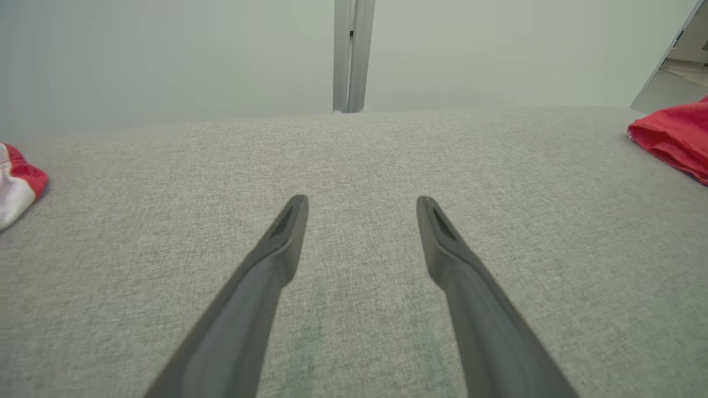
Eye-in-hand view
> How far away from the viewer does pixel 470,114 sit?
approx. 35.7 cm
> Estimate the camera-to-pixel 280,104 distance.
approx. 58.9 cm
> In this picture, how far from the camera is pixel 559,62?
approx. 70.1 cm
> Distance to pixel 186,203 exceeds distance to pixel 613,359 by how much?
approx. 5.7 cm
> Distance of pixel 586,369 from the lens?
approx. 11.8 cm
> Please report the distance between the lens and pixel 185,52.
approx. 48.6 cm
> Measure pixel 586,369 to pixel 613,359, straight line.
approx. 1.9 cm
